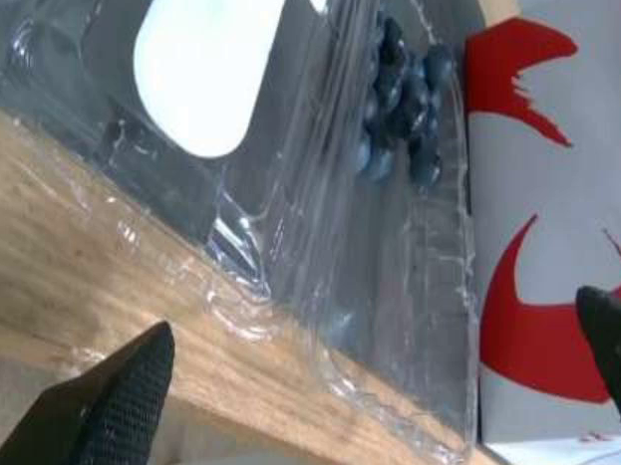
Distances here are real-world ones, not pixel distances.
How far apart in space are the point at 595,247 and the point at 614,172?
0.042 metres

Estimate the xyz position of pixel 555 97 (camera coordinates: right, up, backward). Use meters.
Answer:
(0.196, 0.081, -0.383)

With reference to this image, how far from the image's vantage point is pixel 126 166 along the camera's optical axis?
0.466 ft

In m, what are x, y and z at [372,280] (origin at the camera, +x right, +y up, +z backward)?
(0.032, -0.019, -0.250)

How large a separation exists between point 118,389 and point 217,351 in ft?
0.219

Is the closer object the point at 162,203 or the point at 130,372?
the point at 130,372

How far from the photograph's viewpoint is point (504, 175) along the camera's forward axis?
0.392 m

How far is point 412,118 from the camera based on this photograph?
0.267 metres

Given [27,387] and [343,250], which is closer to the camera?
[343,250]

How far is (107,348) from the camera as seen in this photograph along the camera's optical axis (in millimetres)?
129

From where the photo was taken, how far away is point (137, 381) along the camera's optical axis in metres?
0.100

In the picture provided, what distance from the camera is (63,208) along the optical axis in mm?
125

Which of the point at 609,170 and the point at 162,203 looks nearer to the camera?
the point at 162,203

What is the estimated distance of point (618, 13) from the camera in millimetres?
378

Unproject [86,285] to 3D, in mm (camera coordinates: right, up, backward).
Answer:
(-58, -10, -127)

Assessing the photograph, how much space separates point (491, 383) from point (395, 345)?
0.432 feet

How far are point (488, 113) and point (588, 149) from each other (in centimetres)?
9.5

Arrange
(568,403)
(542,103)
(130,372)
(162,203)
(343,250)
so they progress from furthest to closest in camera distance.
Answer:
(542,103) > (568,403) > (343,250) > (162,203) > (130,372)

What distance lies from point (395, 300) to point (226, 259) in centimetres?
12.6

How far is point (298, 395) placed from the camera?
0.620ft

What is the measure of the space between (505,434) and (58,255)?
12.17 inches

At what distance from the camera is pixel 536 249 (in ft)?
1.164

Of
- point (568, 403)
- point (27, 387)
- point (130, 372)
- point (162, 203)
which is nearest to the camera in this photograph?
point (130, 372)
